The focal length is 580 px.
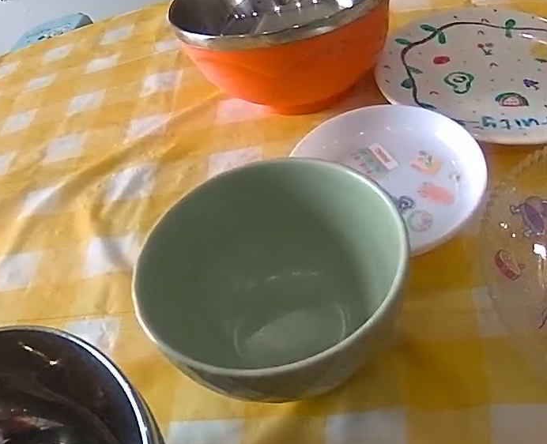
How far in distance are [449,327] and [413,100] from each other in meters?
0.149

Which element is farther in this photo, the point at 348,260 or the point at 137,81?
the point at 137,81

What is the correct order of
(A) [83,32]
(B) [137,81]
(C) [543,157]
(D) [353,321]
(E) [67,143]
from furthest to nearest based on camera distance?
(A) [83,32], (B) [137,81], (E) [67,143], (C) [543,157], (D) [353,321]

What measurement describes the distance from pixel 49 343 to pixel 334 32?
0.215 m

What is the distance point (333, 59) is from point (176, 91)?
146 millimetres

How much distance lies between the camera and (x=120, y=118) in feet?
1.354

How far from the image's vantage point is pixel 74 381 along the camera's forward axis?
0.525ft

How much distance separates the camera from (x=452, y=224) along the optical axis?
260 millimetres

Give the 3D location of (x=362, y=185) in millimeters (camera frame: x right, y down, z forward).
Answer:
(34, -14, 225)

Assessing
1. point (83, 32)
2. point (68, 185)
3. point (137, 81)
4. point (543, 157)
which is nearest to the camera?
point (543, 157)

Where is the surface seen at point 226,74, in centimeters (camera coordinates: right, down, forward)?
(-2.4, -8.3, 32.7)

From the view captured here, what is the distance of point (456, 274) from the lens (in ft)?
0.827

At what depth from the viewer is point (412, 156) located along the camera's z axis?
0.303 m

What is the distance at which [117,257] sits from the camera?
307 millimetres

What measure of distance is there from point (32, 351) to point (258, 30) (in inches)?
10.69

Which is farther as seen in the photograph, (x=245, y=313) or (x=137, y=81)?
(x=137, y=81)

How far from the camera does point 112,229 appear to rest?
32.7 cm

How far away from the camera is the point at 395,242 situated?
20.8cm

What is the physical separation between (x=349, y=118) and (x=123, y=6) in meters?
1.457

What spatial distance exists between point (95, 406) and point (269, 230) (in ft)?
0.373

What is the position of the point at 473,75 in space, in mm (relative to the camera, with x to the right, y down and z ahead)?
(124, -93, 345)

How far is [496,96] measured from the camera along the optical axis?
0.326m

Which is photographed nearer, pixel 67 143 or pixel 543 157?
pixel 543 157
